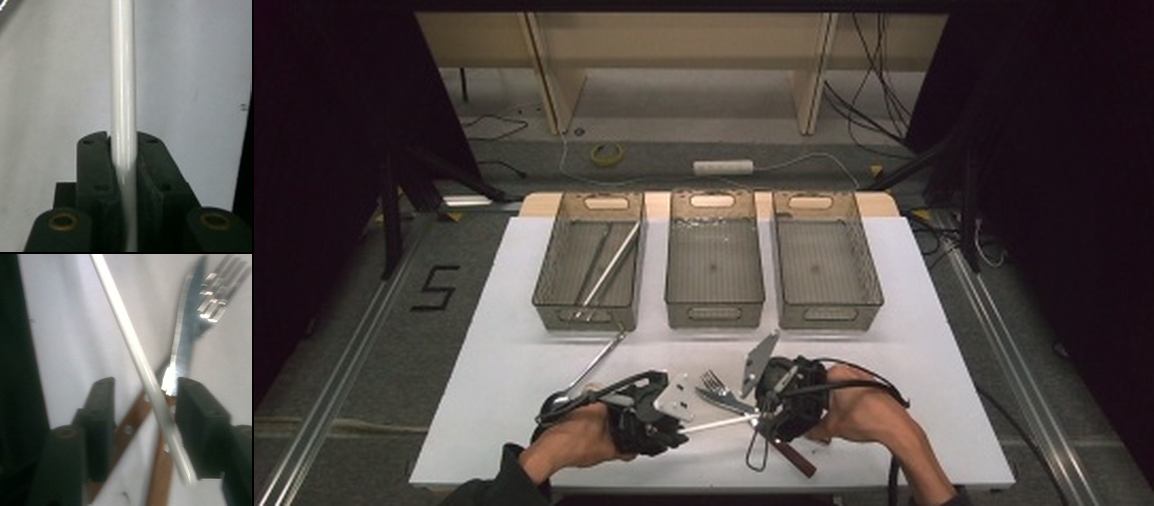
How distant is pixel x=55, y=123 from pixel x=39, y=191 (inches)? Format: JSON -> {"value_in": 1.1}
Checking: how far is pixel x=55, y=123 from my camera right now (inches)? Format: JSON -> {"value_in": 5.9}
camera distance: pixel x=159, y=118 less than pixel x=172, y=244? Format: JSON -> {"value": false}
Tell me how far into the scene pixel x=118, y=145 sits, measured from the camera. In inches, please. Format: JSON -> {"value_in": 3.7}
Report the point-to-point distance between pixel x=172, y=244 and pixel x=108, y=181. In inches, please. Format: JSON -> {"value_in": 0.8}
